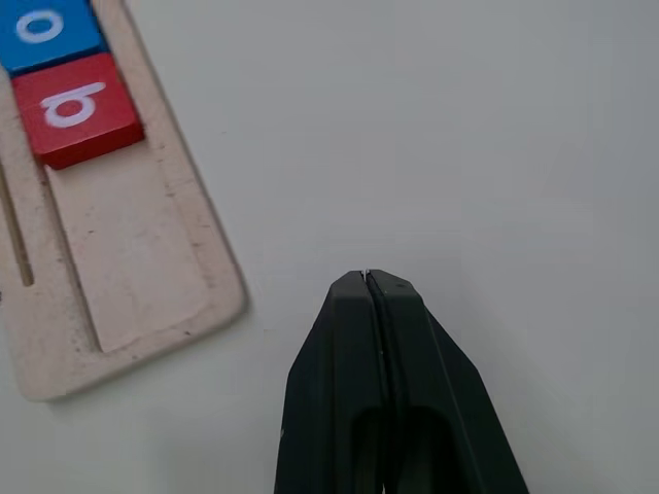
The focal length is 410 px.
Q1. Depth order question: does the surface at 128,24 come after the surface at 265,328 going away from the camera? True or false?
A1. True

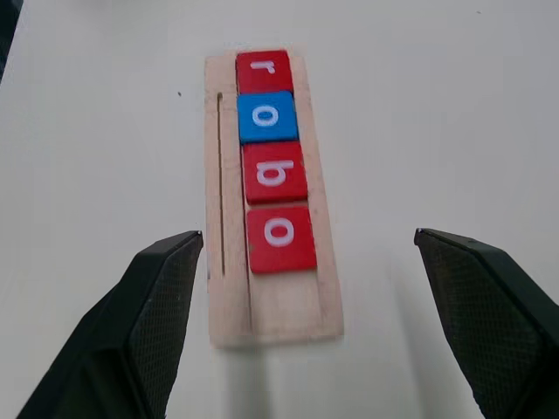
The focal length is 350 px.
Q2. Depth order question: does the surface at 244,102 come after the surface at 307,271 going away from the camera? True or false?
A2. True

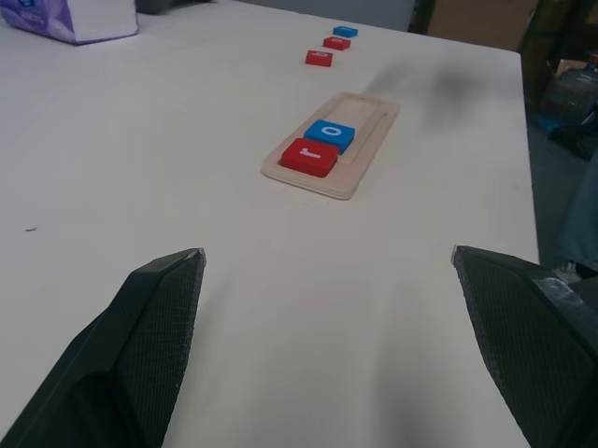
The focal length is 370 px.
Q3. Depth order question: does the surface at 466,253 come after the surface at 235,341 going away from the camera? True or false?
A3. False

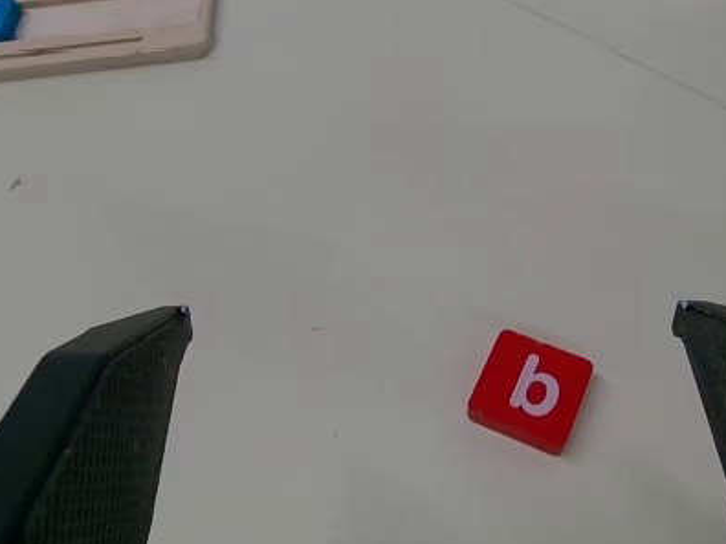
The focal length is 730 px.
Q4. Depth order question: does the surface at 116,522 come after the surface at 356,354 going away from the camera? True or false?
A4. False

